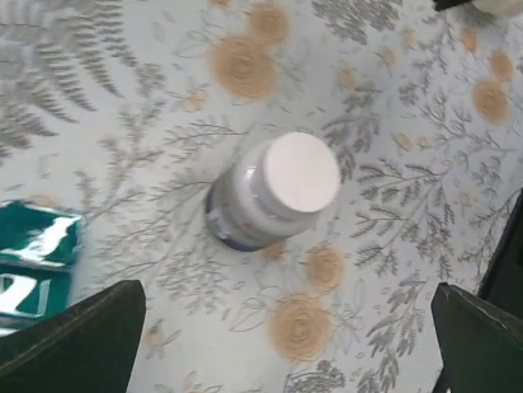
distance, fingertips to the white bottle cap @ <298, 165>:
0.09 meters.
